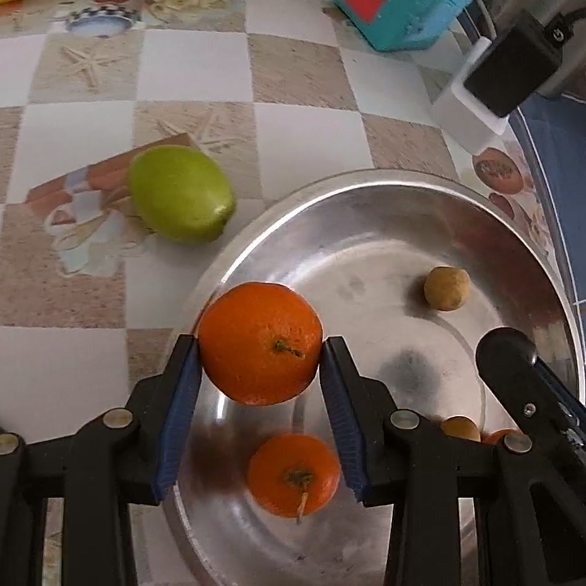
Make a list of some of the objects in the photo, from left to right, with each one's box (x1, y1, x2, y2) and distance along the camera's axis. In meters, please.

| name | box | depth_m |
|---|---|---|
| green fruit | [128, 145, 236, 242] | 0.149 |
| small brown longan | [424, 266, 471, 311] | 0.174 |
| small brown longan | [440, 416, 481, 442] | 0.151 |
| black power adapter | [463, 10, 570, 117] | 0.164 |

